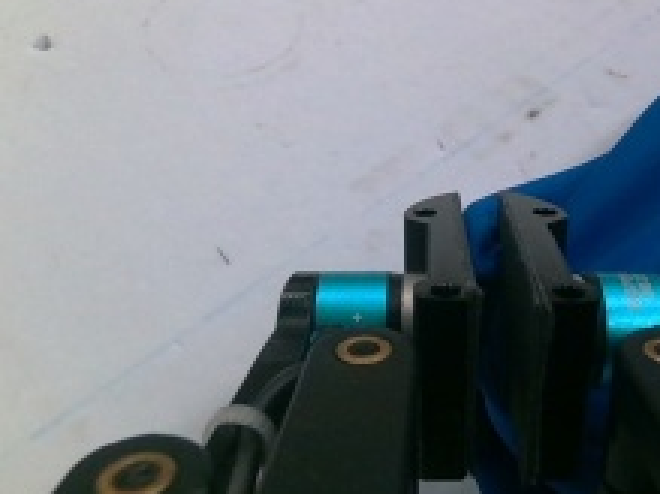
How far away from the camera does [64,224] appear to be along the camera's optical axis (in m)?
0.17

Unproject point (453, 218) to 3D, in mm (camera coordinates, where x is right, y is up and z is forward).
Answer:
(21, 5, 108)

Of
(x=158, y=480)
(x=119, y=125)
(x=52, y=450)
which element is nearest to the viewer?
(x=158, y=480)

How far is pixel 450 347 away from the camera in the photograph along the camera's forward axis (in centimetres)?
8.6

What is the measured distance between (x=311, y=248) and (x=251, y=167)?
0.03 m

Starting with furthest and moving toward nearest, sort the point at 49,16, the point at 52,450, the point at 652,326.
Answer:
the point at 49,16, the point at 52,450, the point at 652,326

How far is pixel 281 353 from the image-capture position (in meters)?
0.09

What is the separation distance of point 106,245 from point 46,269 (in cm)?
1.4

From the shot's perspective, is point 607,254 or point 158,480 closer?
point 158,480

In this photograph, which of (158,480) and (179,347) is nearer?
(158,480)

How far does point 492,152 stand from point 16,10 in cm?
15.9

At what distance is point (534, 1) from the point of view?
211mm

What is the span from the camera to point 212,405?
0.14 metres

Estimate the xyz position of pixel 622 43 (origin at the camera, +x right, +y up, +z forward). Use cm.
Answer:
(9.3, 6.5, 19.7)

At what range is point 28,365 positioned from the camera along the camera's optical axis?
0.503ft

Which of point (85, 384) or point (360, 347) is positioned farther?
point (85, 384)

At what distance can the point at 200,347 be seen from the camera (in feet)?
0.50

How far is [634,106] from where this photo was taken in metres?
0.18

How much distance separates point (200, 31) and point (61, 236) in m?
0.08

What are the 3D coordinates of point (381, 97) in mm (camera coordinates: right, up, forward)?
(15, 44, 191)

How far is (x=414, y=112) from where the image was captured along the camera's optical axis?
0.613 feet

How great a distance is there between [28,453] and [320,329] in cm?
8.4
